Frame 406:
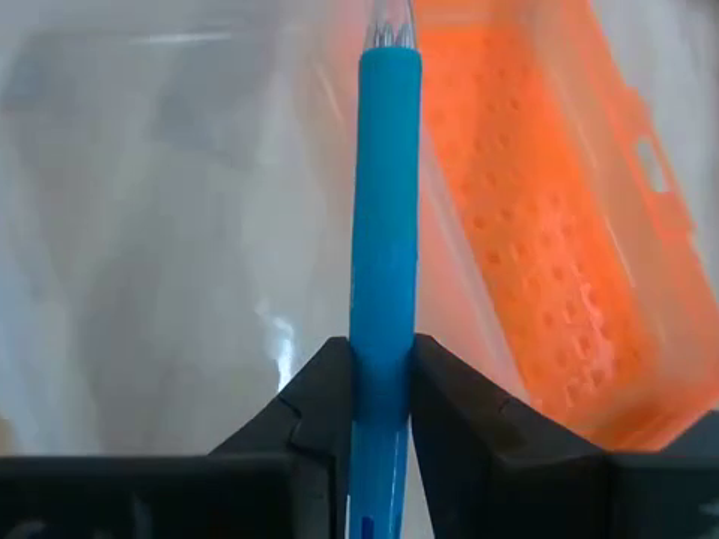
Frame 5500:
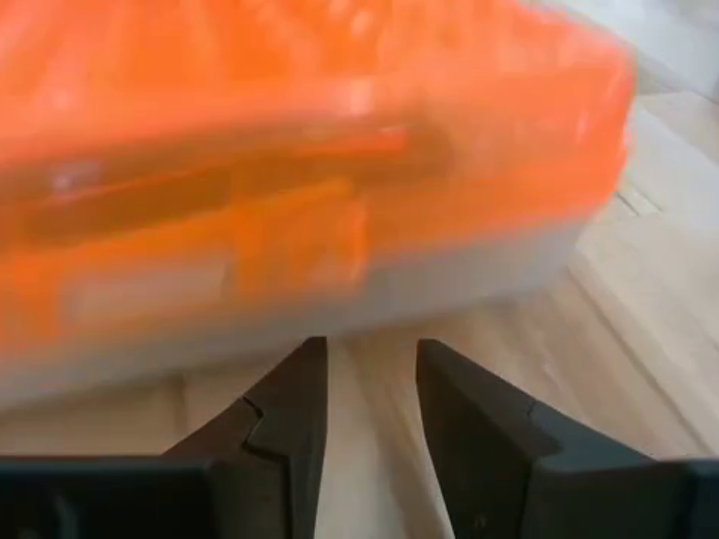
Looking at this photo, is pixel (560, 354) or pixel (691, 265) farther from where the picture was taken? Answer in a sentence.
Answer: Measured from the camera, the farther of pixel (560, 354) and pixel (691, 265) is pixel (691, 265).
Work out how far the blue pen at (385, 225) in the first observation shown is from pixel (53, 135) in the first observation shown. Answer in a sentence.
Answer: In the real scene, the blue pen at (385, 225) in the first observation shown and pixel (53, 135) in the first observation shown are separated by 11.9 centimeters, point to point.
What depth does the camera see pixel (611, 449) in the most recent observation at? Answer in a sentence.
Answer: The estimated depth of pixel (611, 449) in the most recent observation from the camera is 6.2 centimeters.
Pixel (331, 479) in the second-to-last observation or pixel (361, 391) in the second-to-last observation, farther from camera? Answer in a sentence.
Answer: Of the two, pixel (331, 479) in the second-to-last observation and pixel (361, 391) in the second-to-last observation, the farther is pixel (361, 391) in the second-to-last observation.
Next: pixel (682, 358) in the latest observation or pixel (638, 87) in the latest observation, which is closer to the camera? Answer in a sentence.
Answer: Pixel (682, 358) in the latest observation and pixel (638, 87) in the latest observation differ in depth, and the closer of them is pixel (682, 358) in the latest observation.
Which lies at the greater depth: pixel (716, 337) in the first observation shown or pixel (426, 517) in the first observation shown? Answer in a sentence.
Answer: In terms of distance to the camera, between pixel (716, 337) in the first observation shown and pixel (426, 517) in the first observation shown the larger belongs to pixel (716, 337) in the first observation shown.
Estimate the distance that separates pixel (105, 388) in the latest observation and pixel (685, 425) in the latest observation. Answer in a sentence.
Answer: The real-world distance between pixel (105, 388) in the latest observation and pixel (685, 425) in the latest observation is approximately 14.9 centimeters.
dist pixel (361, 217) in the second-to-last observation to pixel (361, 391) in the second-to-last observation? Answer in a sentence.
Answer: The estimated distance from pixel (361, 391) in the second-to-last observation to pixel (361, 217) in the second-to-last observation is 3.3 centimeters.
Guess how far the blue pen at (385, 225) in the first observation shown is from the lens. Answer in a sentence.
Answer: The picture puts the blue pen at (385, 225) in the first observation shown at a depth of 9.3 centimeters.
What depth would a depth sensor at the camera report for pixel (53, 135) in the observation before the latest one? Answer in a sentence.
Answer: Pixel (53, 135) in the observation before the latest one appears at a camera distance of 14.6 centimeters.
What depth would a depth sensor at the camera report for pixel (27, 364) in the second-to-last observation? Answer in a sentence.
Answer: From the look of it, pixel (27, 364) in the second-to-last observation is 13.2 centimeters from the camera.
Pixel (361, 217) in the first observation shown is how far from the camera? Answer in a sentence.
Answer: The camera is separated from pixel (361, 217) in the first observation shown by 9.5 centimeters.
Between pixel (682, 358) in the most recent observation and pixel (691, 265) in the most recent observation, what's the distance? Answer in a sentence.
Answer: The distance of pixel (682, 358) in the most recent observation from pixel (691, 265) in the most recent observation is about 4.3 centimeters.
